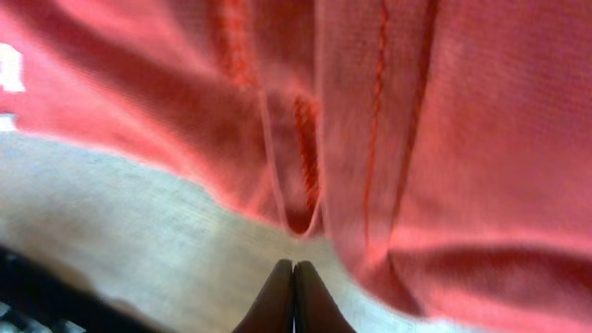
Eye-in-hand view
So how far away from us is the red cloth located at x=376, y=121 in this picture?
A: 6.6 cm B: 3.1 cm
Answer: A
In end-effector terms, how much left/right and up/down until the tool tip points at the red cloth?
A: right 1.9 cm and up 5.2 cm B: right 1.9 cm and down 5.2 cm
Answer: A
